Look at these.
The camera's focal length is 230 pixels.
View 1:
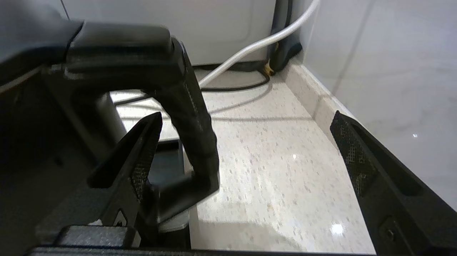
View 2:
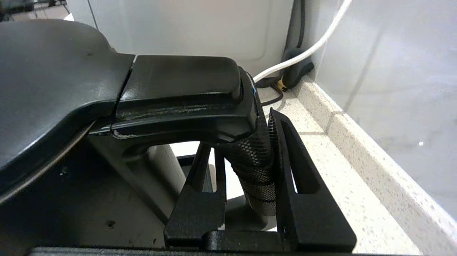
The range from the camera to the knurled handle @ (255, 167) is 0.10 metres.
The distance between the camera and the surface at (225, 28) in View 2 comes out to 0.37 metres.
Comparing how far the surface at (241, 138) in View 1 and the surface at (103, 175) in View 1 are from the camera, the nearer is the surface at (103, 175) in View 1.
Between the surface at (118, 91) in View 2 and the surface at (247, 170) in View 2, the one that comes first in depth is the surface at (118, 91) in View 2.
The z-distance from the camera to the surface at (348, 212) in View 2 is 0.27 metres.
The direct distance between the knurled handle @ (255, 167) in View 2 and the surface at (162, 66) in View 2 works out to 0.06 metres.
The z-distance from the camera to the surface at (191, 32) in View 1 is 0.36 metres.
